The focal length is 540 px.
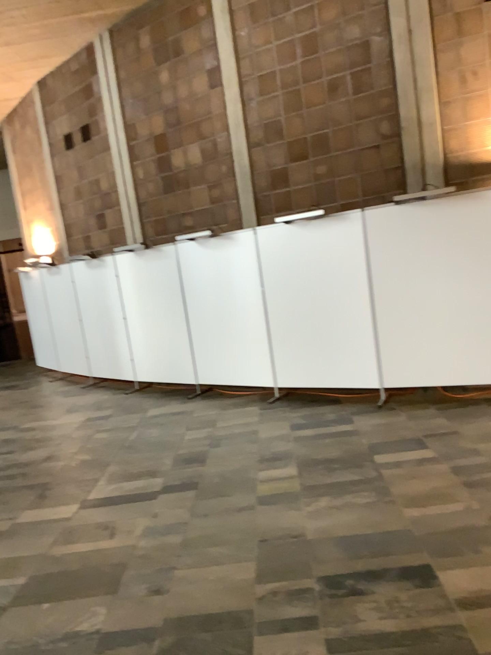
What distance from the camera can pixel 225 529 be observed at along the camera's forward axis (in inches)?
131

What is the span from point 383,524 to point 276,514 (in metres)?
0.67

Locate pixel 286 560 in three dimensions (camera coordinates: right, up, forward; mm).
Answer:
(227, -1294, 2914)

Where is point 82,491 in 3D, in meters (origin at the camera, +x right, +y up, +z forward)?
(-1.27, -1.34, 4.23)

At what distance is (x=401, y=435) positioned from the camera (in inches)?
176

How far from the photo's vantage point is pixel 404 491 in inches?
138

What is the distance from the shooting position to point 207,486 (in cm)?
398

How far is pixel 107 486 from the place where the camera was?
167 inches

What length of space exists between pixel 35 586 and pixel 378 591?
1871mm

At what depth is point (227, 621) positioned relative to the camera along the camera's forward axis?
249 centimetres

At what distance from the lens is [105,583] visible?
9.66 ft

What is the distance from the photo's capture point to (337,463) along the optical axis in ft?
13.4

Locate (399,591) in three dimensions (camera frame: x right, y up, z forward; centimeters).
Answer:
(73, -128, 256)

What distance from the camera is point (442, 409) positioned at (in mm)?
4957
